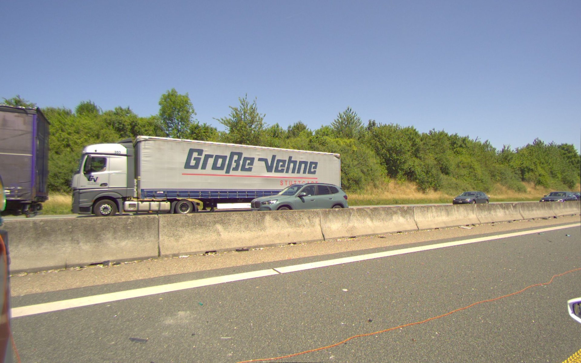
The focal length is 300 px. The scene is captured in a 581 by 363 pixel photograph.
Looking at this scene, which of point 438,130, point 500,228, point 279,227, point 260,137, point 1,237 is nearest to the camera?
point 1,237

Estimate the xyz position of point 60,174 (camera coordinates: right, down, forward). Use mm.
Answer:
(-7992, -297, 10242)

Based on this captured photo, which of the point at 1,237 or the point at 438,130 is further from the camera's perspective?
the point at 438,130

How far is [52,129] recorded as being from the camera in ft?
33.4

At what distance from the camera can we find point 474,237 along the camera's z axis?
8365 millimetres

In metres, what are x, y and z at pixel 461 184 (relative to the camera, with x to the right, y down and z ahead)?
(28.40, 0.09, 50.04)

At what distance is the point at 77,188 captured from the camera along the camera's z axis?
10487mm

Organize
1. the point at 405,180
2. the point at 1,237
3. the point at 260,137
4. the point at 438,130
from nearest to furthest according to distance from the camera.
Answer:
the point at 1,237, the point at 260,137, the point at 405,180, the point at 438,130

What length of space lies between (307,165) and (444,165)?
41.7m

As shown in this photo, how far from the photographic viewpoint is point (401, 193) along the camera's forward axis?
3727 cm

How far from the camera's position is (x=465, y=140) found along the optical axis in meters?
73.8

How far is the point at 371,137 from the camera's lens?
47.4 metres

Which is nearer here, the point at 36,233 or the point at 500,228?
the point at 36,233

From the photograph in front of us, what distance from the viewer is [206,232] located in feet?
21.0

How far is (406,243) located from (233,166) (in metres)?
12.6

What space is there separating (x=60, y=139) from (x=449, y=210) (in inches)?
560

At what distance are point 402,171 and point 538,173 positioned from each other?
51263 millimetres

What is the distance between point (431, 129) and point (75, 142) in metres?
69.0

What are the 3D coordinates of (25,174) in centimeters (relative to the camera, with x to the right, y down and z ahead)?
(-877, -28, 978)

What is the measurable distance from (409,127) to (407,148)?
7905 millimetres

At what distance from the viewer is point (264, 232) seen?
7118 mm

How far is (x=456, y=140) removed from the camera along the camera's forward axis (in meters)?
70.7

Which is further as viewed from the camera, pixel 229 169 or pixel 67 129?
pixel 229 169
